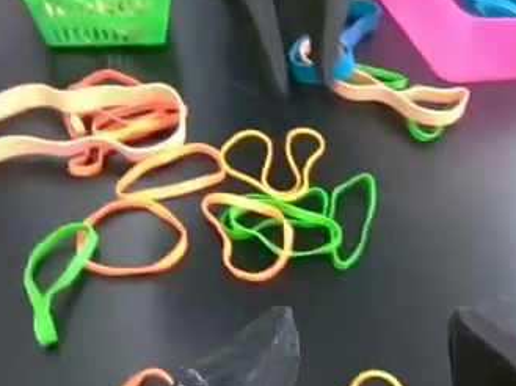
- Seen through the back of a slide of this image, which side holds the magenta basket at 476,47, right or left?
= left
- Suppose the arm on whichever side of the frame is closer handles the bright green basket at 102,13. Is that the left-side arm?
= yes
